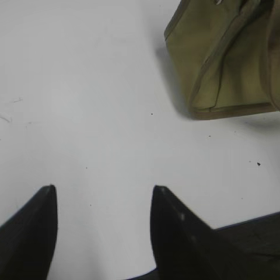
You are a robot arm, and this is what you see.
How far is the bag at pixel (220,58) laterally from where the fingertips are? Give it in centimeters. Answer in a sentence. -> With respect to the gripper tips, the lateral displacement of the bag at pixel (220,58) is 12.9 centimeters right.
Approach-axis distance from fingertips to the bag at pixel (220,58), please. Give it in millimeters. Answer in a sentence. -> The fingertips would come level with the bag at pixel (220,58) after a forward move of 218 millimeters.
